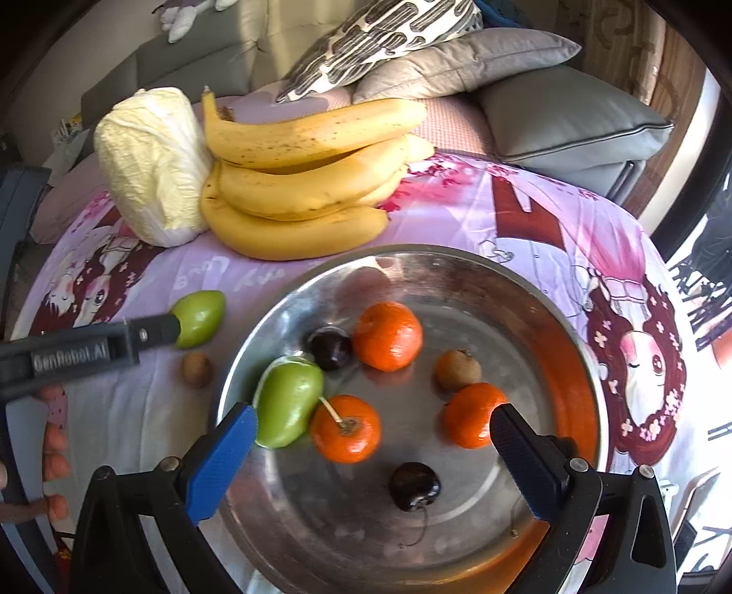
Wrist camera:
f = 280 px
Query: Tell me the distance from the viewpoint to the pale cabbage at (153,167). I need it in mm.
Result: 137
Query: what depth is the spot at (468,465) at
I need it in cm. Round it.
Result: 14
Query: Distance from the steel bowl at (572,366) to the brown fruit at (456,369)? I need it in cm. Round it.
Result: 8
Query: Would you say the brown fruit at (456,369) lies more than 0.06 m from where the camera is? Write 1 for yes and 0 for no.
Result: 1
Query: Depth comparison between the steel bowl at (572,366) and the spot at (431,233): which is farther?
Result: spot at (431,233)
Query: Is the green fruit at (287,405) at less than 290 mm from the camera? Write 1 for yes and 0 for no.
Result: 1
